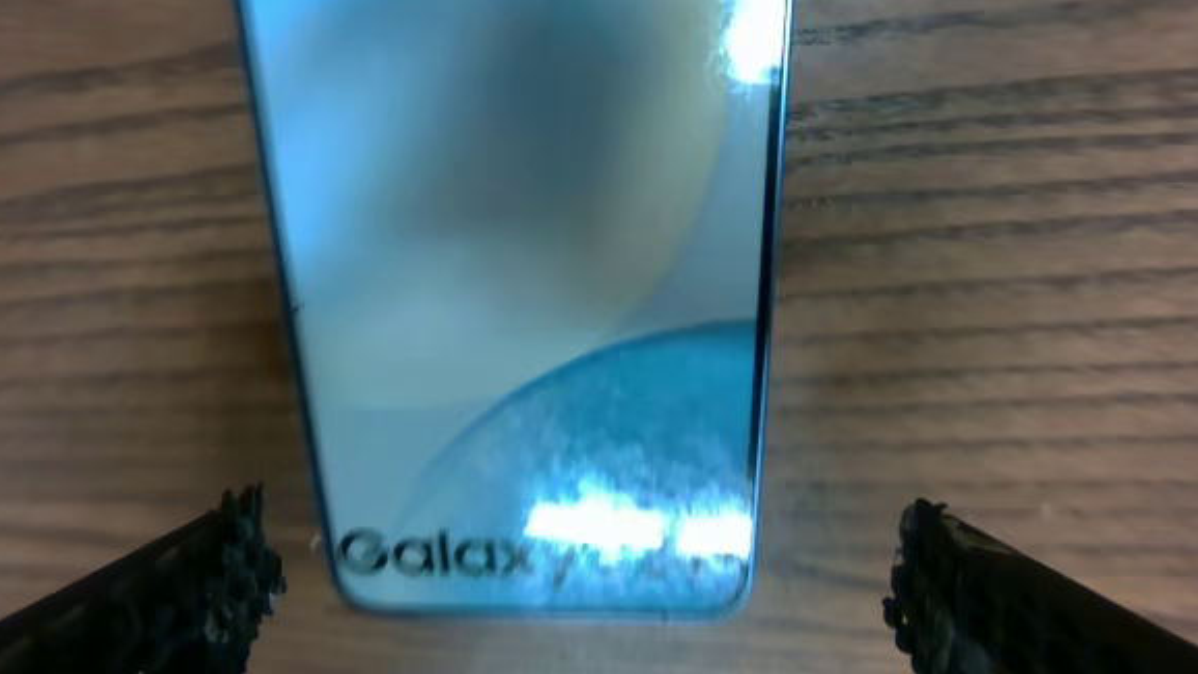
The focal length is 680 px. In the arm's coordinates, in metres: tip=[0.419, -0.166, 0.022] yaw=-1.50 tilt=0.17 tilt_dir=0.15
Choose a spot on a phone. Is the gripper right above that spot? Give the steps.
Phone: pixel (519, 88)
Spot straight below the gripper: (584, 476)
Offset right in the image ≈ -0.010 m
Offset up in the image ≈ 0.062 m
Image right, in the arm's axes = (cos(yaw), sin(yaw)) = (cos(-1.50), sin(-1.50)) = (0.071, -0.997)
Image up, in the arm's axes = (-sin(yaw), cos(yaw)) = (0.997, 0.071)
Move = offset right * image right + offset up * image up = -0.010 * (0.071, -0.997) + 0.062 * (0.997, 0.071) = (0.061, 0.014) m
Goal = tip + move = (0.419, -0.166) + (0.061, 0.014) = (0.480, -0.152) m
Distance to move = sqrt(0.061^2 + 0.014^2) = 0.063 m
Lined up (within 0.02 m)? 0.063 >= 0.02, so no
